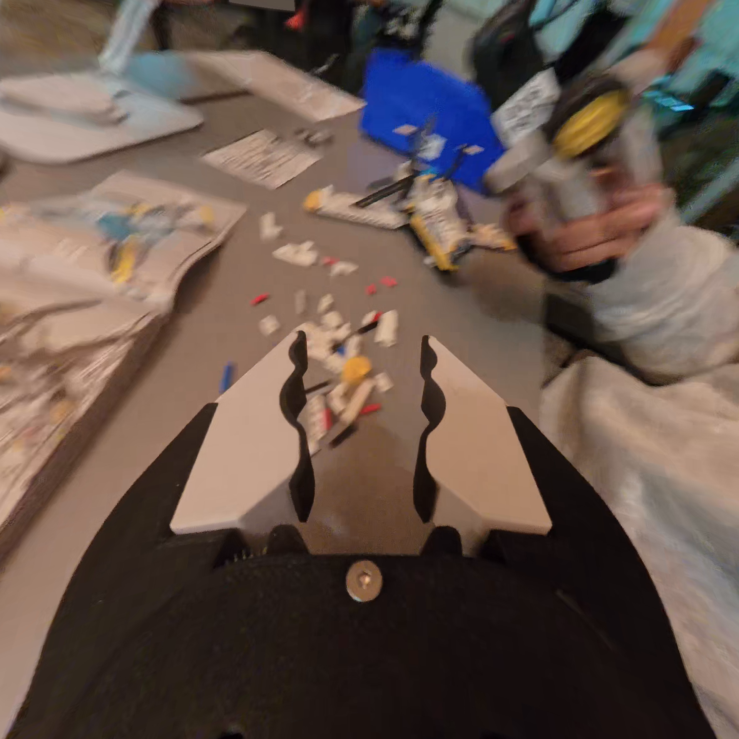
Which object, the pale blanket near (639, 500) or the paper sheet near (264, 160), has more distance to the camera? Tell me briefly.
The paper sheet is further away.
what is distance between the paper sheet near (264, 160) and the grey sleeve near (659, 304)
Round it. Tell me briefly.
That's roughly 48 centimeters.
Could you check which is nearer to the camera, the open instruction booklet near (120, 248) or the grey table near (493, 339)? Tell me briefly.
the open instruction booklet
Which of the spot at pixel (69, 567) and the grey sleeve near (659, 304) is the camera farther from? Tell me briefly.
The grey sleeve near (659, 304) is farther.
From this vantage point, how far off is the spot at pixel (388, 77)? Round it. Tell me briefly.
The depth is 50 centimeters.
